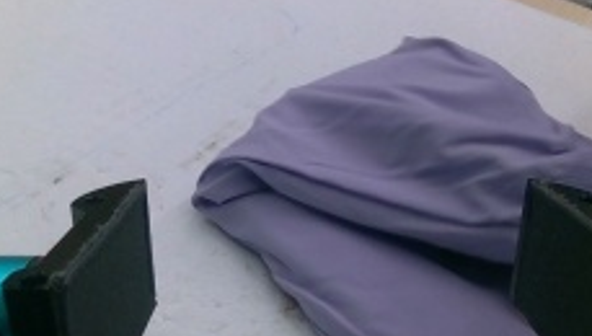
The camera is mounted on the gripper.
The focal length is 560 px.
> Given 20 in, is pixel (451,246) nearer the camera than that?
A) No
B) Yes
B
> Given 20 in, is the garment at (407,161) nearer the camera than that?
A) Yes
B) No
A
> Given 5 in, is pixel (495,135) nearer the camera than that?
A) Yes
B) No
B
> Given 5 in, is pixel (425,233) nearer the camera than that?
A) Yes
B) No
B
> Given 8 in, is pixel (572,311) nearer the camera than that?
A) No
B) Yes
B
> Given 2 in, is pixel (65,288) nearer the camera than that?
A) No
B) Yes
A
